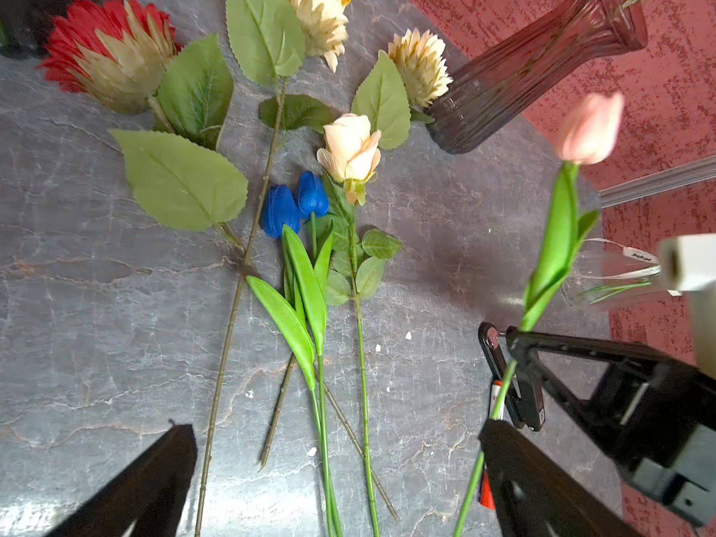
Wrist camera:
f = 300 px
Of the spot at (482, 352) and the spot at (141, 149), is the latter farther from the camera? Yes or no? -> No.
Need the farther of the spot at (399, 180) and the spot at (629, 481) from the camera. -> The spot at (399, 180) is further away.
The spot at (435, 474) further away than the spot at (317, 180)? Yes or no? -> Yes.
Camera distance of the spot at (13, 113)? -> Looks like 188 mm.
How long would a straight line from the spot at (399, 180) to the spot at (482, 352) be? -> Just about 255 mm.
